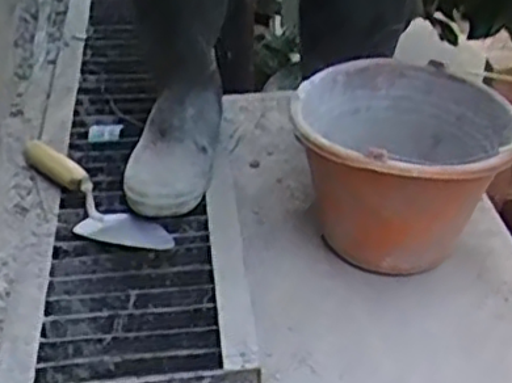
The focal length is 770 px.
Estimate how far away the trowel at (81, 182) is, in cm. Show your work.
Endpoints: (26, 143), (170, 249)
Physical size ~ 22.9 cm
Size in the image = sqrt((170 - 26)**2 + (249 - 143)**2) = 179 px
Distance = focal length * physical size / size in the image = 770 * 22.9 / 179 = 98.5 cm
